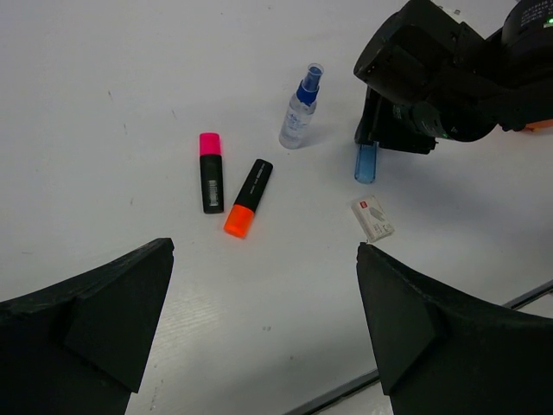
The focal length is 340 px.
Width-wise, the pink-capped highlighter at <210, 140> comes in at 2.6 cm.
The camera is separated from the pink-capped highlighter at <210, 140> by 42.3 cm.
